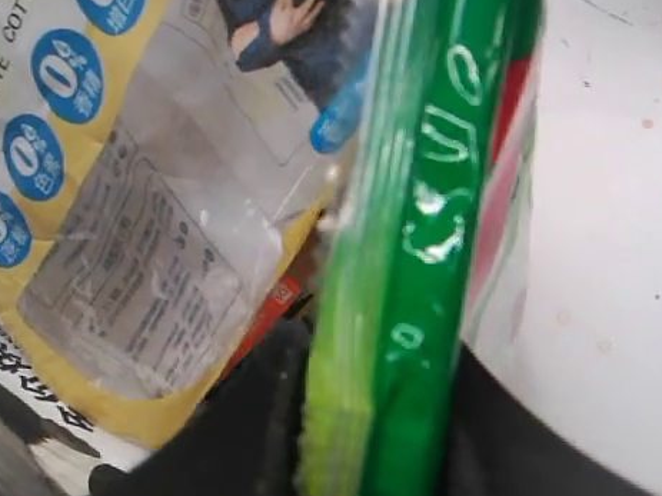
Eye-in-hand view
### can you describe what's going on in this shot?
a shiny green packet with white lettering is close to the camera, with dark blurry shapes at the bottom. behind it on the left is a crinkly yellow and white package with blue circles and printed text. the right side is mostly a white surface with a few small spots.

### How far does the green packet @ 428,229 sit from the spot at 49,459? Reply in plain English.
Roughly 7.8 inches.

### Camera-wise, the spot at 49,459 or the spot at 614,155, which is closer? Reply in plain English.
Looks like the spot at 49,459.

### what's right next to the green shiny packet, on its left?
a yellow and white plastic package

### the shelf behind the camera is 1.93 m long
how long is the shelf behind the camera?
the shelf is 1.93 m long.

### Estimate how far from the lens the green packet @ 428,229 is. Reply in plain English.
It's 3.4 inches away.

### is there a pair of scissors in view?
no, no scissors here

